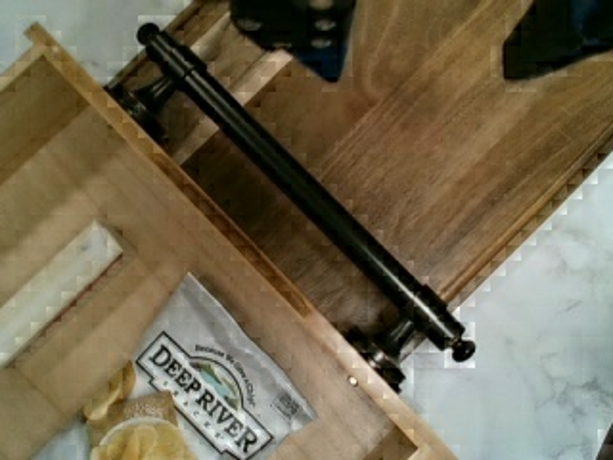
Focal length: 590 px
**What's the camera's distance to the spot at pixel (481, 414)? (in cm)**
42.5 centimetres, roughly.

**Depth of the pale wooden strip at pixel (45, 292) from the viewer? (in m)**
Depth: 0.399 metres.

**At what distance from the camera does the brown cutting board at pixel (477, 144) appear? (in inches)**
17.5 inches, roughly.

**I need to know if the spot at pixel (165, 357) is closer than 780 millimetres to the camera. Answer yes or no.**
yes

